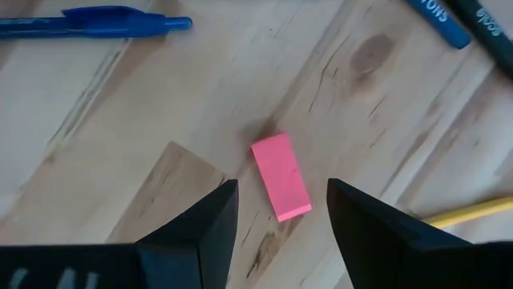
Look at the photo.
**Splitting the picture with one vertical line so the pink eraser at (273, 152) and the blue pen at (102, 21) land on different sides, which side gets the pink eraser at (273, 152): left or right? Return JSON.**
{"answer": "right"}

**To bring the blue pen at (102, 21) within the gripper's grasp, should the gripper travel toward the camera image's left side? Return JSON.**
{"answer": "yes"}

